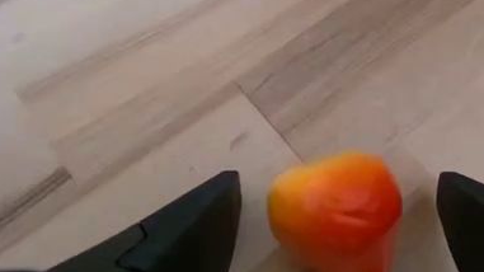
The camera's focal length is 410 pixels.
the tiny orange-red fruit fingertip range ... 0.02 m
